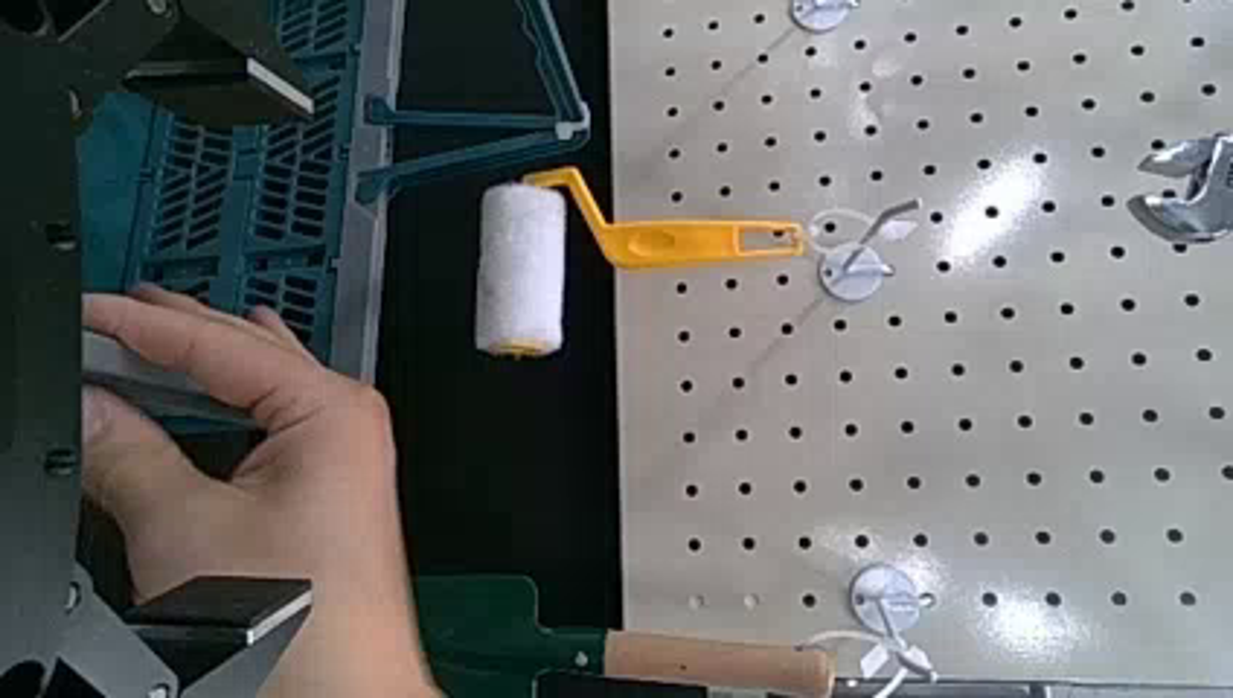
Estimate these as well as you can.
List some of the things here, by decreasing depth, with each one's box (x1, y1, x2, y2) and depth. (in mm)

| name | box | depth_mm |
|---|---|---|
| metal pegboard hook | [820, 198, 922, 302] | 348 |
| teal plastic crate | [79, 0, 364, 361] | 333 |
| white pegboard | [611, 0, 1233, 686] | 321 |
| yellow handled paint roller | [477, 169, 806, 358] | 302 |
| green garden trowel | [413, 576, 835, 698] | 266 |

